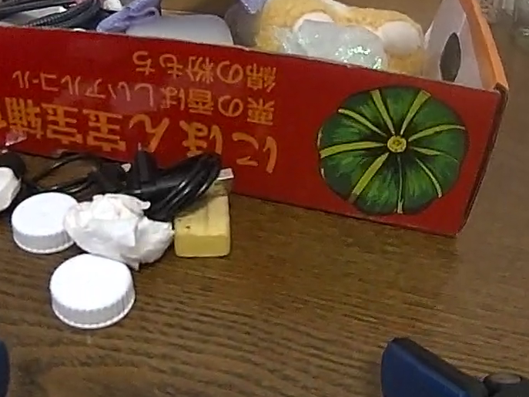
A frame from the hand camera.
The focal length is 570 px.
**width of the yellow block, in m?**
Width-wise, the yellow block comes in at 0.021 metres.

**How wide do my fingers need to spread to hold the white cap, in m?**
The white cap has a width of 0.029 metres.

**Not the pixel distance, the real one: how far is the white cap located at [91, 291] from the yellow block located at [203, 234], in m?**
The distance separating the white cap and the yellow block is roughly 0.048 metres.

